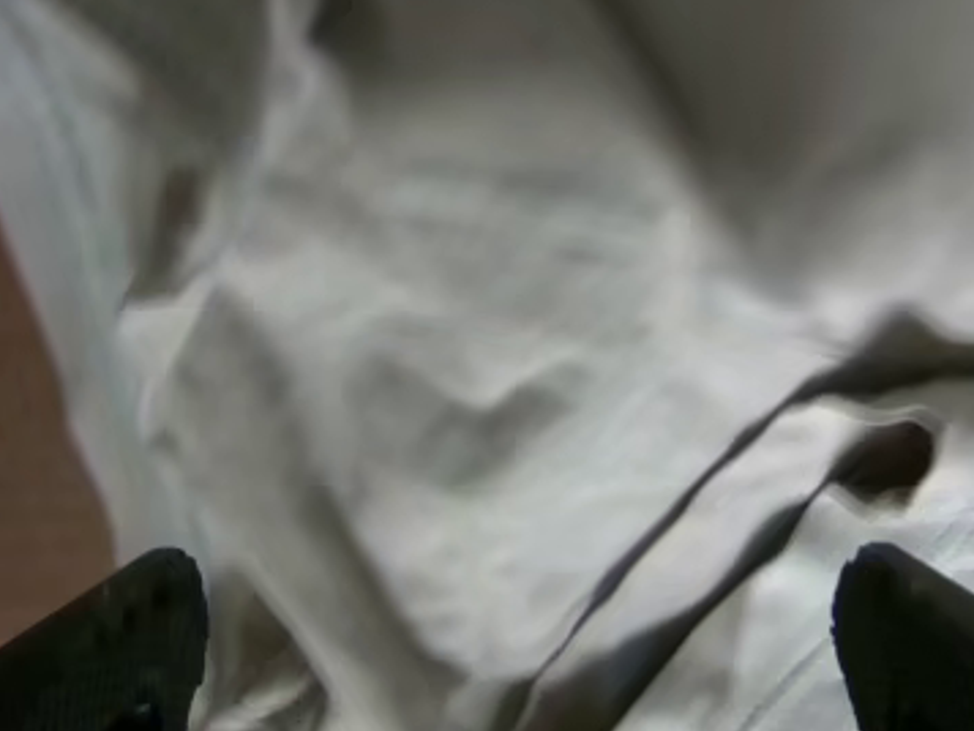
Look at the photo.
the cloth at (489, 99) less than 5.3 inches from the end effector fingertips yes
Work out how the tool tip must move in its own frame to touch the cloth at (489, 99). 0.2 inches left; 1.5 inches up; 2.3 inches forward
